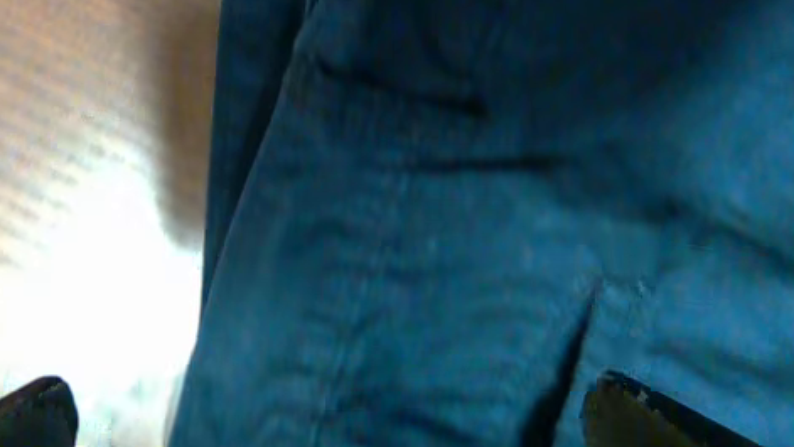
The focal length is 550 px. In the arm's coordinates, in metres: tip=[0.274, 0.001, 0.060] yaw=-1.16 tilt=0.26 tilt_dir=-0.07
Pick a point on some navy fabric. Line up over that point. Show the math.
Navy fabric: at (538, 194)
Spot straight below the gripper: (298, 268)
Offset right in the image ~ 0.075 m
Offset up in the image ~ 0.022 m
Image right, in the arm's axes = (cos(yaw), sin(yaw)) = (cos(-1.16), sin(-1.16)) = (0.399, -0.917)
Image up, in the arm's axes = (-sin(yaw), cos(yaw)) = (0.917, 0.399)
Move = offset right * image right + offset up * image up = 0.075 * (0.399, -0.917) + 0.022 * (0.917, 0.399) = (0.050, -0.060) m
Goal = tip + move = (0.274, 0.001) + (0.050, -0.060) = (0.324, -0.059) m
Distance to move = sqrt(0.050**2 + (-0.060)**2) = 0.078 m
Lined up before the move (within 0.02 m)? 0.078 >= 0.02, so no
